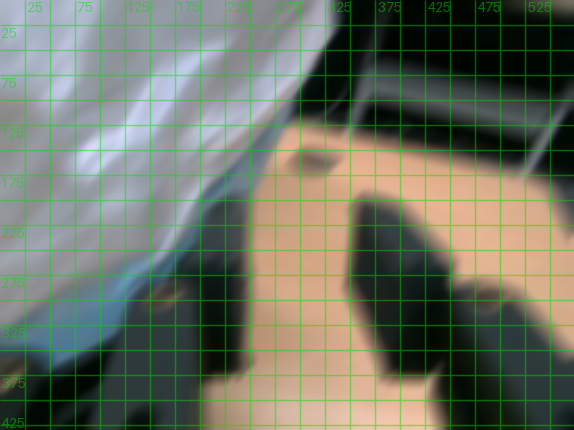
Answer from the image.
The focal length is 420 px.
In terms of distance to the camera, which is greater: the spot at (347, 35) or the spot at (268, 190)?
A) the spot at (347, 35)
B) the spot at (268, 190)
A
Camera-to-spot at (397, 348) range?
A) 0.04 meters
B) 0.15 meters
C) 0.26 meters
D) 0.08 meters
D
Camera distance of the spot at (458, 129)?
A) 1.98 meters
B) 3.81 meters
A
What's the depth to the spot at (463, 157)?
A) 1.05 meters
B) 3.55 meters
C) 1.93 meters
C
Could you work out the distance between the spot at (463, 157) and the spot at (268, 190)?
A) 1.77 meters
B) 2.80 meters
A
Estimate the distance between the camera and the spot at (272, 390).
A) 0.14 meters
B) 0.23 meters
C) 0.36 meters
B
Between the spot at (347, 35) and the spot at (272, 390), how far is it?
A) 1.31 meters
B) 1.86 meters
B
